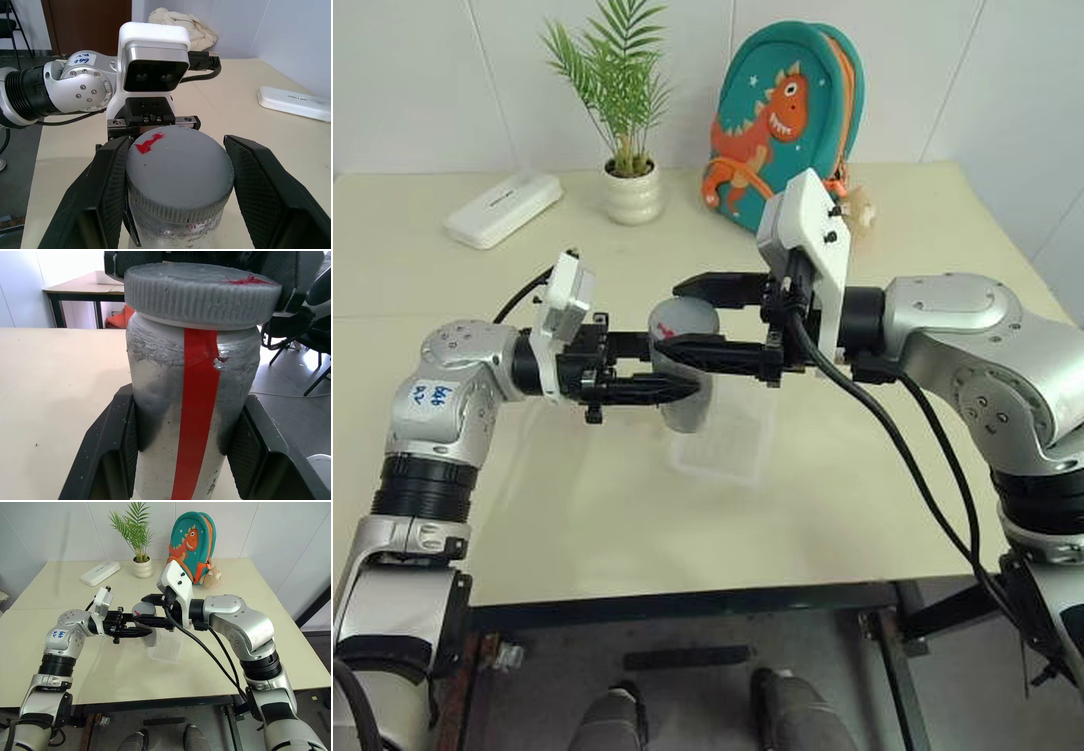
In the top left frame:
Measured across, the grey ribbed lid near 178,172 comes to 4.5 centimeters.
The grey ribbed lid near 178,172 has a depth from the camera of 8.6 centimeters.
